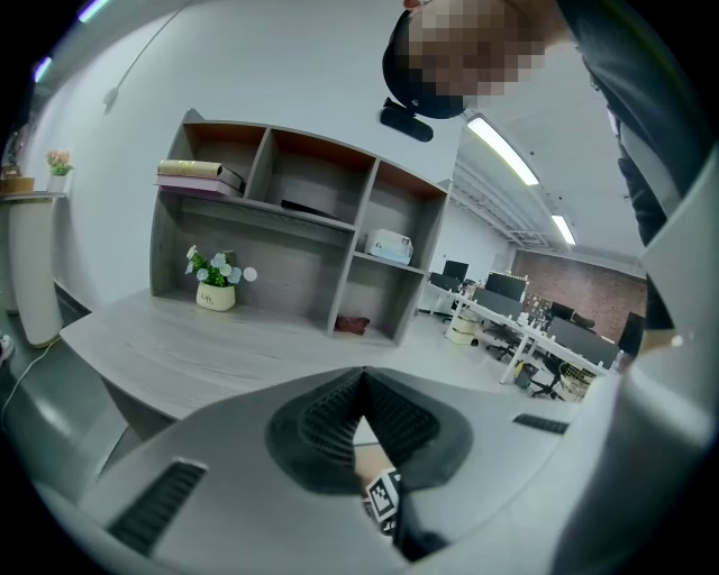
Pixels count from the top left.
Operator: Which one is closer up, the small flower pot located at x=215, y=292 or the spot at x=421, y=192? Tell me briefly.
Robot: The nearer one is the small flower pot located at x=215, y=292.
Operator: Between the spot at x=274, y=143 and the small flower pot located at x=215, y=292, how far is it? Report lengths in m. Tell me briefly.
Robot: I'd say 0.461 m.
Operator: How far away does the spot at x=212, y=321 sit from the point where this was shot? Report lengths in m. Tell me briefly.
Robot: Roughly 0.368 m.
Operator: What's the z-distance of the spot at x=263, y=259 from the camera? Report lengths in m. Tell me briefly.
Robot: Somewhere near 0.502 m.
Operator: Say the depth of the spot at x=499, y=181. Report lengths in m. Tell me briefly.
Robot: Roughly 2.124 m from the viewpoint.
